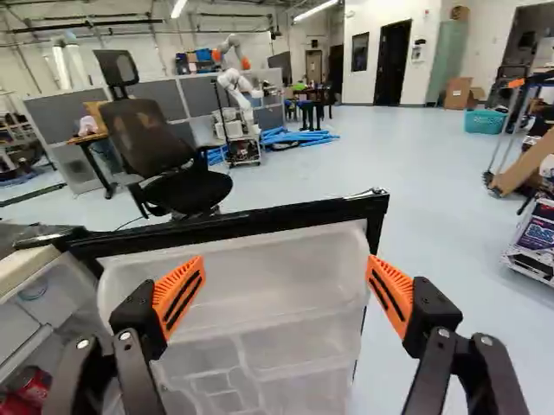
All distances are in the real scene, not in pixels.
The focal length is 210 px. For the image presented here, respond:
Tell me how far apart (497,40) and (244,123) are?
6124 millimetres

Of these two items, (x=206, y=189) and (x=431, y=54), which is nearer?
(x=206, y=189)

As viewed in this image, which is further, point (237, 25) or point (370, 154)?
point (237, 25)

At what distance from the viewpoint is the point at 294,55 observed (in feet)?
23.173

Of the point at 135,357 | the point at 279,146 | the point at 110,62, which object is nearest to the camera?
the point at 135,357

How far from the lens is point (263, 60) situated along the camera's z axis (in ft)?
22.610

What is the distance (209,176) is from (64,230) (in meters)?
1.231

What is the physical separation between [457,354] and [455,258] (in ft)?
4.755

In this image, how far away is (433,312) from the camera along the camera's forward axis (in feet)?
0.356

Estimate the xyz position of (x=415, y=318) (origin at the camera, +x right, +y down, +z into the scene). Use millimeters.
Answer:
(72, 56, 113)

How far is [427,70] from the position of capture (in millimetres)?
5119

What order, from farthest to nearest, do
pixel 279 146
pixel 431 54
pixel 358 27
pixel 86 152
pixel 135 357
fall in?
pixel 358 27, pixel 431 54, pixel 279 146, pixel 86 152, pixel 135 357

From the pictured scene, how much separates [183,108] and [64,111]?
51.70 inches

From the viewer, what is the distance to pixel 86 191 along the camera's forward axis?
8.901 feet

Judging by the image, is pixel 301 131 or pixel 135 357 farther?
pixel 301 131

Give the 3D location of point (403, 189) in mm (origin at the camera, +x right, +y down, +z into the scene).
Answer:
(1134, -263, 1974)

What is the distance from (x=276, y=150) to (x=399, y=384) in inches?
132.14

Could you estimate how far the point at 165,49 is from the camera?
568.9 centimetres

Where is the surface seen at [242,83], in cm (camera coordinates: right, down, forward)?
(-54.4, -169.8, 259.2)

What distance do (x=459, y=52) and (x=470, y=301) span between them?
6.841 meters

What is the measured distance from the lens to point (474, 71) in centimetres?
482.1

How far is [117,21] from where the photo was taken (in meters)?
4.823

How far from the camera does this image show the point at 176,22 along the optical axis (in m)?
5.539
